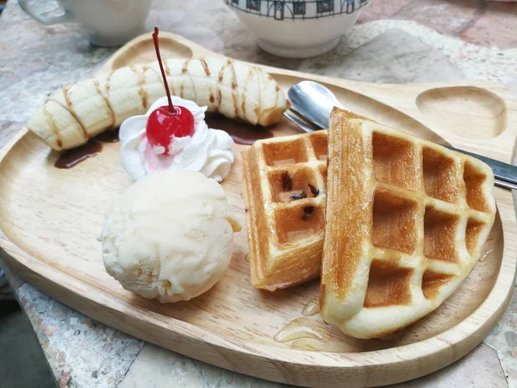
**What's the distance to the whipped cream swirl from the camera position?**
33cm

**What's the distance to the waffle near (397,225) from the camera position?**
27cm

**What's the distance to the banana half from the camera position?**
36cm

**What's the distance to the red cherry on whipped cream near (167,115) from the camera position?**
33cm

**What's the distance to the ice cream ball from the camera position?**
27cm

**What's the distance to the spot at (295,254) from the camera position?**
27cm

